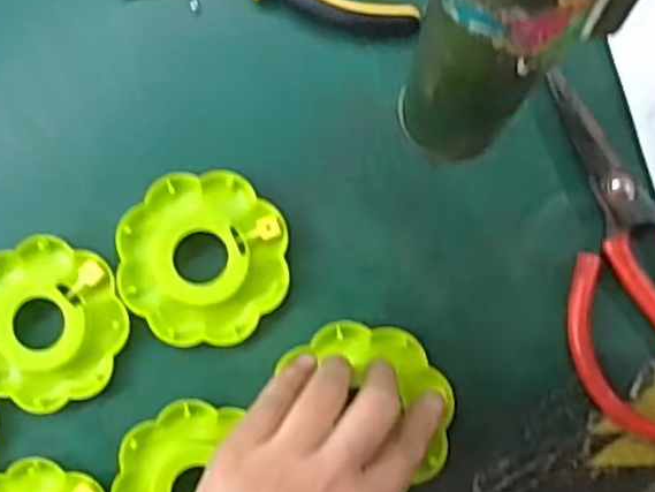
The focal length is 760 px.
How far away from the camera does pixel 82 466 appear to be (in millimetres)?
376

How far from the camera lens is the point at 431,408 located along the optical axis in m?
0.366

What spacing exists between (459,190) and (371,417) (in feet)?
0.445

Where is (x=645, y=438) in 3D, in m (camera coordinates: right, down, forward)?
(0.147, 0.093, 0.392)

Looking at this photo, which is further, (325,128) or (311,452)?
(325,128)

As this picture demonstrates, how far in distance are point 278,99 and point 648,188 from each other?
0.606 feet

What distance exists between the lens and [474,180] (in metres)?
0.405

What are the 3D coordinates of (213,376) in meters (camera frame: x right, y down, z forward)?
(-0.059, 0.067, 0.384)

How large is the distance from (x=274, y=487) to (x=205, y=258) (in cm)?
12.2

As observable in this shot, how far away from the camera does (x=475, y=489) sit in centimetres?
38.6

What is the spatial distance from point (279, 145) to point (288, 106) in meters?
0.020

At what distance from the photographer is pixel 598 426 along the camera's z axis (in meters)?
0.393

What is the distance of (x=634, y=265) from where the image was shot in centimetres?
39.5

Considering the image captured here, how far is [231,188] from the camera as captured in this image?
0.386 meters

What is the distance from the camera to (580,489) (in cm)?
38.8

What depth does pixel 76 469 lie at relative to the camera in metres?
0.375

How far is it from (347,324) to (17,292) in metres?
0.168

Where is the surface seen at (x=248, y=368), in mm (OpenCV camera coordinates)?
(-41, 63, 387)

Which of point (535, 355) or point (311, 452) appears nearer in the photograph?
point (311, 452)

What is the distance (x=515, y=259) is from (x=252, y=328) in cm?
13.3
